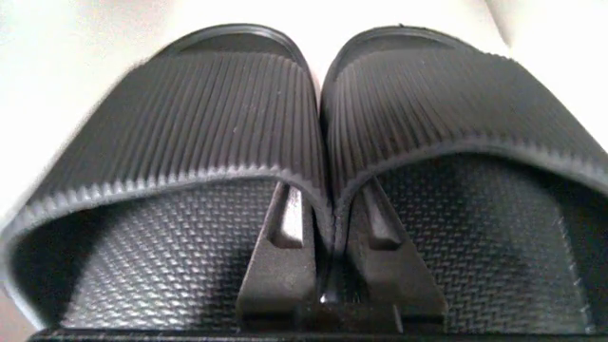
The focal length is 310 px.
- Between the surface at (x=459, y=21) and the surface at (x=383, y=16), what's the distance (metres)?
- 0.060 m
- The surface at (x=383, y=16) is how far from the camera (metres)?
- 0.251 m
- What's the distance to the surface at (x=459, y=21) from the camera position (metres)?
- 0.247 m
